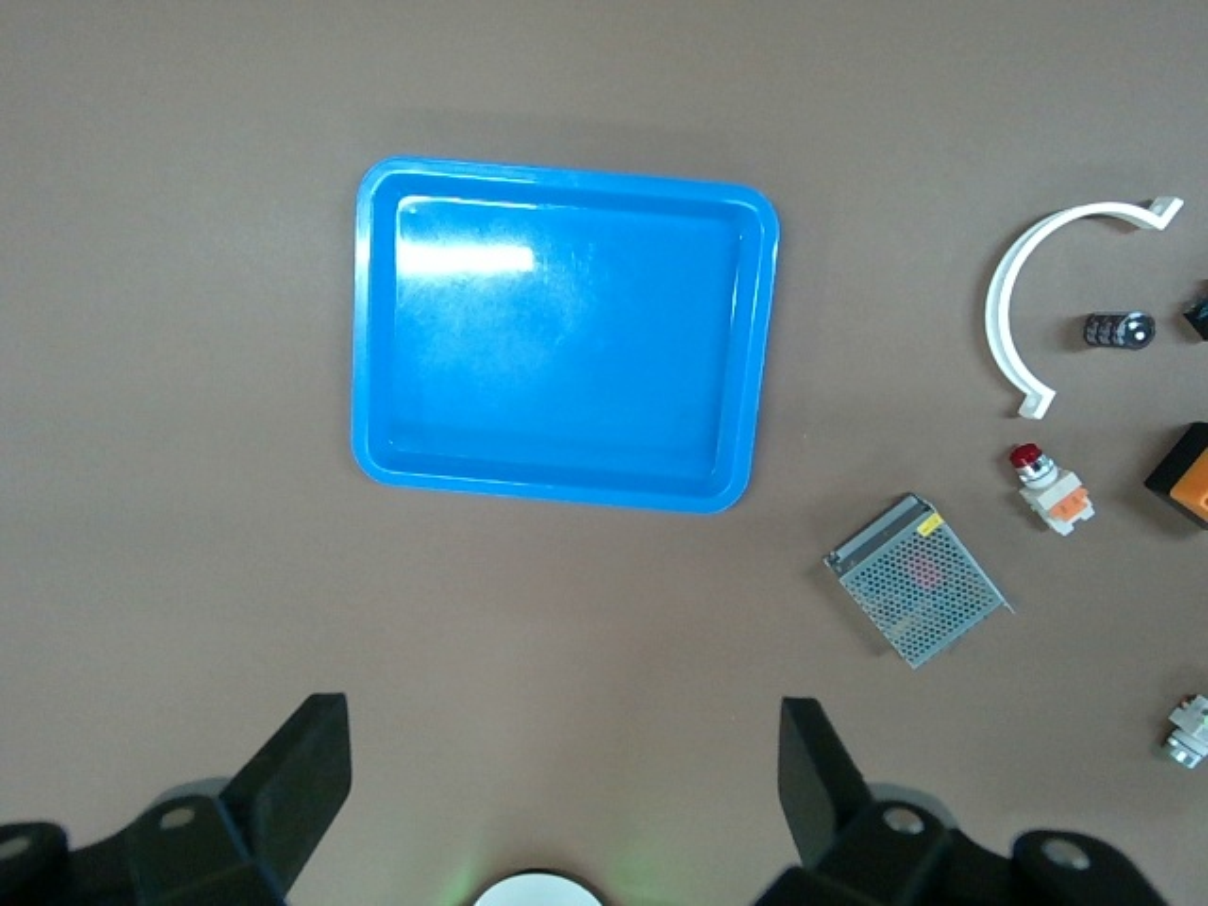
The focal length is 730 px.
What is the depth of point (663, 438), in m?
0.634
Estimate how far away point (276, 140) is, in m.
0.591
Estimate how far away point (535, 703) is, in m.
0.687
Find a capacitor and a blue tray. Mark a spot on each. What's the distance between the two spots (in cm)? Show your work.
Capacitor: pixel (1108, 329), depth ~ 58.3 cm
Blue tray: pixel (559, 325), depth ~ 61.6 cm
Difference in the image plane ~ 44.4 cm
Depth difference = 61.6 - 58.3 = 3.3 cm
Distance = sqrt(difference in the image plane**2 + depth difference**2) = sqrt(44.4**2 + 3.3**2) = 44.5 cm
